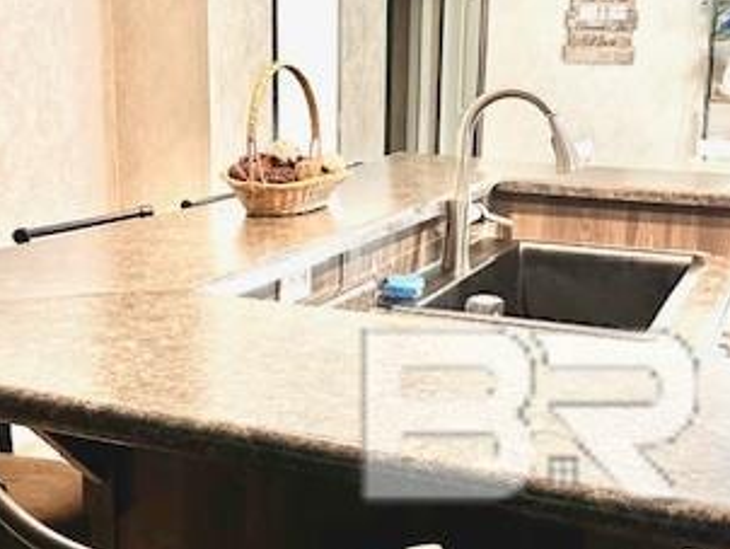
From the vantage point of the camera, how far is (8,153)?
350 cm

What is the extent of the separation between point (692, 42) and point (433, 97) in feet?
5.57

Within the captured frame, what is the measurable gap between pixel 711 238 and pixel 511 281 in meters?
0.65

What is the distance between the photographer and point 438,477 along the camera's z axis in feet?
3.33

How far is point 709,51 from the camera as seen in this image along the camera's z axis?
20.1 ft

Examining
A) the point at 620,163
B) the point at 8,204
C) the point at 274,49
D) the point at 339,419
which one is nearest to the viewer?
the point at 339,419

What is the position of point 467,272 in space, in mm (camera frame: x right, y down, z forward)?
(249, -6, 2755)

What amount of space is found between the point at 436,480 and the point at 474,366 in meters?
0.31

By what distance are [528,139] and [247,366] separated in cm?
549

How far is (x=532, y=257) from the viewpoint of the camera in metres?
3.05

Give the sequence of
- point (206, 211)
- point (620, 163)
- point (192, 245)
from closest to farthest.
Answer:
point (192, 245) < point (206, 211) < point (620, 163)

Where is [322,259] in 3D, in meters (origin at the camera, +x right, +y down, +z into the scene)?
(-0.08, -0.03, 2.22)

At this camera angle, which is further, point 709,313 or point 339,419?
point 709,313

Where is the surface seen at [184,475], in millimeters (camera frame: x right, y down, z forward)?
(-223, 248, 1412)

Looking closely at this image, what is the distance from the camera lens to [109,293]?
1.70 m

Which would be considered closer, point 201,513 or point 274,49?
point 201,513

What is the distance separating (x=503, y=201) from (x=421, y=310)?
3.86 feet

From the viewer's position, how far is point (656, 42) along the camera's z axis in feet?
20.4

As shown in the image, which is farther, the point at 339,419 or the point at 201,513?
the point at 201,513

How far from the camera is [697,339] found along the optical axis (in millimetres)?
2140

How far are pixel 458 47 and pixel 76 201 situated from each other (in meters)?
3.92

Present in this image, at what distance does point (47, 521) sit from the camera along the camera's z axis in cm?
164

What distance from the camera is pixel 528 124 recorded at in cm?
658
